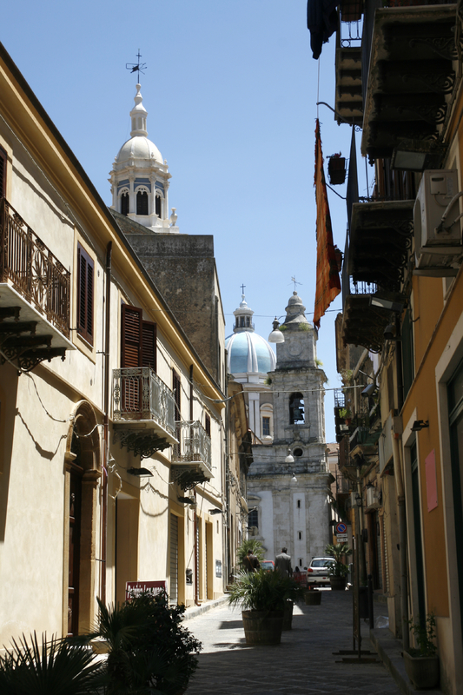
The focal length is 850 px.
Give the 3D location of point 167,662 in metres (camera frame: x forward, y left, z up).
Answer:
(6.82, 0.51, -2.52)

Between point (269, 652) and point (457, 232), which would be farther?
point (269, 652)

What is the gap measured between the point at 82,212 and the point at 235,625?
9763 millimetres

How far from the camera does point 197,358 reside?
79.2 ft

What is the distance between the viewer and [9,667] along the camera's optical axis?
451cm

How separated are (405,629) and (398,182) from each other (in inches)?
231

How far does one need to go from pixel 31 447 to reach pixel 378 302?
472 centimetres

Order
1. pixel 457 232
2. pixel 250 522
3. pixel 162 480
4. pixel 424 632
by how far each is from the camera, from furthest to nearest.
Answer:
pixel 250 522
pixel 162 480
pixel 424 632
pixel 457 232

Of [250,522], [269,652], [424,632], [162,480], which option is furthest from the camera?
[250,522]

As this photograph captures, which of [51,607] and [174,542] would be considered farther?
[174,542]

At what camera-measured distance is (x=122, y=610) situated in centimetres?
711

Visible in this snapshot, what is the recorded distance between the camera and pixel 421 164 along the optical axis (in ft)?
25.3

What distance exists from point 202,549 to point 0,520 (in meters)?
17.7

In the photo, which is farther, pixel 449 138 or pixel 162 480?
pixel 162 480

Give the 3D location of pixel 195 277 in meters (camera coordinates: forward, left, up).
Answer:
(29.98, 1.28, 2.46)

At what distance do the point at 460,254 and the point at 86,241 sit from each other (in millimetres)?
7882

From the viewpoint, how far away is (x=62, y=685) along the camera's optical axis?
4.45 meters

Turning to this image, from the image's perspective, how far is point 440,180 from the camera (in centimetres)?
643

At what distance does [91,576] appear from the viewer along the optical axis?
40.5 ft

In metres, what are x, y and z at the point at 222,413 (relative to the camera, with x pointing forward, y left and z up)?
(33.53, 0.34, -2.58)

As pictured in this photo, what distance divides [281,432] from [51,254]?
6497 centimetres

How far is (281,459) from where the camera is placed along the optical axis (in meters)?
74.1

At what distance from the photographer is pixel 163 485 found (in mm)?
19266
